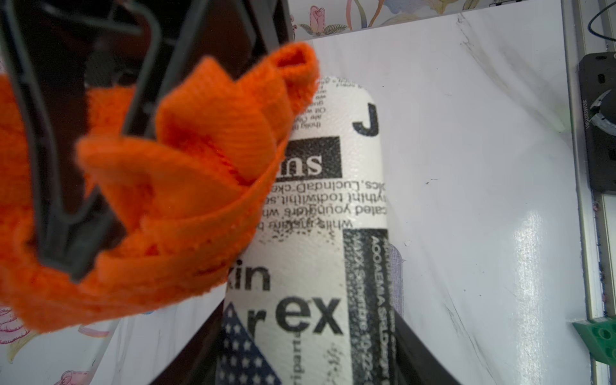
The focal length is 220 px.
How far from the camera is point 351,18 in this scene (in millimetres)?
569

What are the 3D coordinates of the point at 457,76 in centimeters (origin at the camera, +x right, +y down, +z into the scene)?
(27.0, -18.5, 38.1)

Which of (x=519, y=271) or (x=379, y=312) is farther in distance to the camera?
(x=519, y=271)

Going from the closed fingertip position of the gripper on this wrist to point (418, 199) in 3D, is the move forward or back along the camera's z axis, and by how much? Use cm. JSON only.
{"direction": "forward", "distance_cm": 23.5}

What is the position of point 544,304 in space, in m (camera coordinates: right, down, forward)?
(0.268, 0.122, 0.241)

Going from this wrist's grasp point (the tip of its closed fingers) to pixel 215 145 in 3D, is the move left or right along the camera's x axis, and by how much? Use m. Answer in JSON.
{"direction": "left", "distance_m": 0.021}

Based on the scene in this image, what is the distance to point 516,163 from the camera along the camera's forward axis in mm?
301

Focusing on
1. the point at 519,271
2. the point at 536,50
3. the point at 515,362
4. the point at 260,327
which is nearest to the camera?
the point at 260,327

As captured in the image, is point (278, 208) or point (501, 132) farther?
point (501, 132)

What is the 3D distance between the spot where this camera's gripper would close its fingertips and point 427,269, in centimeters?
26.4

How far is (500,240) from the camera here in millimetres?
276

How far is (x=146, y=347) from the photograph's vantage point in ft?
1.35

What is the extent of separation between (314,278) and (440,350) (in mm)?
299

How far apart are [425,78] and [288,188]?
44.9 cm

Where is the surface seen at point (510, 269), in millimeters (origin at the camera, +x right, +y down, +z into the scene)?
(250, 93, 262)

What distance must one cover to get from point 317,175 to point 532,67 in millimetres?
478

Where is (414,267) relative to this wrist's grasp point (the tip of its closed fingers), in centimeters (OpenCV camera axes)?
(15.1, 5.3, 20.5)

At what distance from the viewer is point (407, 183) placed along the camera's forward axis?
0.34 m

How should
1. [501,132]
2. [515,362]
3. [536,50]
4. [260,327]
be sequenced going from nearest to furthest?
[260,327]
[515,362]
[501,132]
[536,50]

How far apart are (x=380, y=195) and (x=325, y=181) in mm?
19

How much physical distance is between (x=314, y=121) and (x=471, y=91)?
41.7 centimetres

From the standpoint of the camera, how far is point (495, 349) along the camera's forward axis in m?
0.24

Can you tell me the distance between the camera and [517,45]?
0.36 m

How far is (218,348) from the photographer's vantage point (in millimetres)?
63

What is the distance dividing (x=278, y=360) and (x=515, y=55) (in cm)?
52.9

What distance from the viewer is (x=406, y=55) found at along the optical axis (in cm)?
44.0

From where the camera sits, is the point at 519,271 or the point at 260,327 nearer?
the point at 260,327
